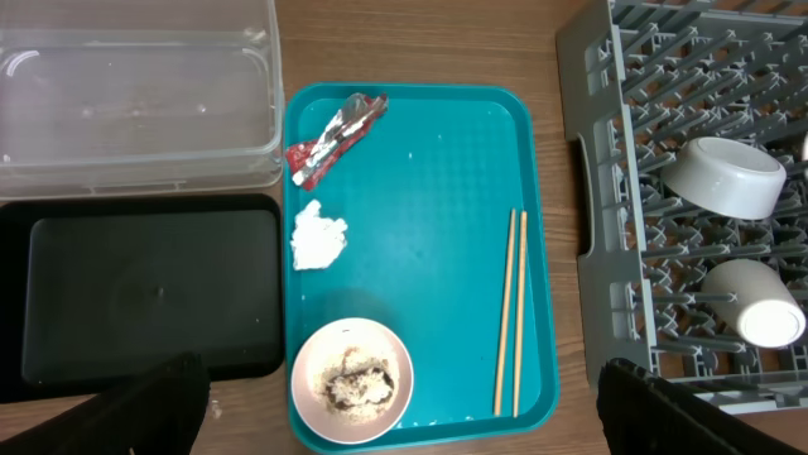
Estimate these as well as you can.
How wide should I open the fingers to get around the bowl seen at [351, 334]?
a: 3 in
b: 5 in
c: 1 in
b
Nearer to camera: the teal plastic tray seen at [424, 187], or the bowl seen at [351, 334]?
a: the bowl
b: the teal plastic tray
a
What's the depth of the black tray seen at [142, 277] in this frame?
a: 4 in
b: 8 in
c: 37 in
d: 17 in
d
